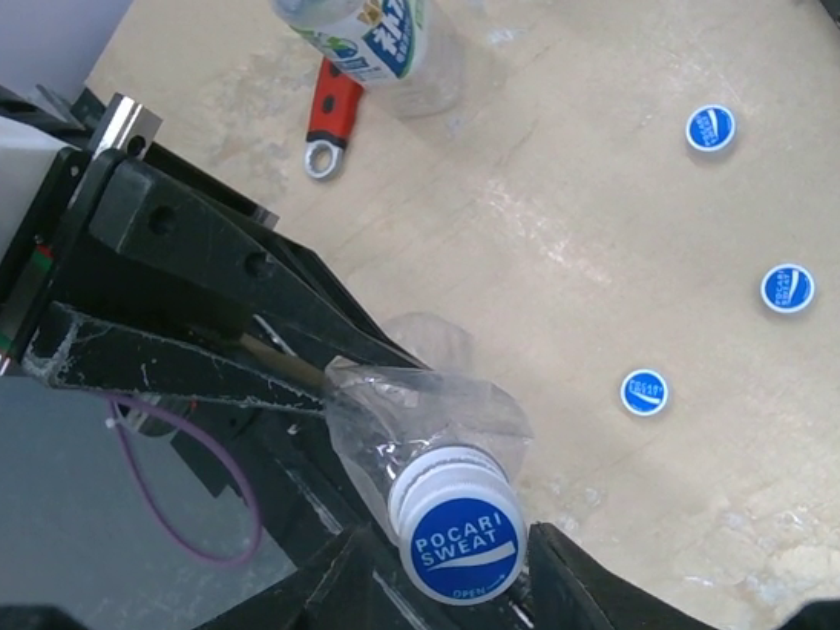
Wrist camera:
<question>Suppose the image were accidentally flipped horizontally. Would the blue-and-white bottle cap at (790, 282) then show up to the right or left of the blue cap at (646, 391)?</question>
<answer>left</answer>
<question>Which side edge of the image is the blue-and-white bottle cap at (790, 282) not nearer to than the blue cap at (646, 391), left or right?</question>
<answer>left</answer>
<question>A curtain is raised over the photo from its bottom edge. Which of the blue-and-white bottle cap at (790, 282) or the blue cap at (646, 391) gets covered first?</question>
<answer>the blue cap</answer>
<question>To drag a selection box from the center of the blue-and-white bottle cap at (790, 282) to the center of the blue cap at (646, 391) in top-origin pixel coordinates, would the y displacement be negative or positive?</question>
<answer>positive</answer>
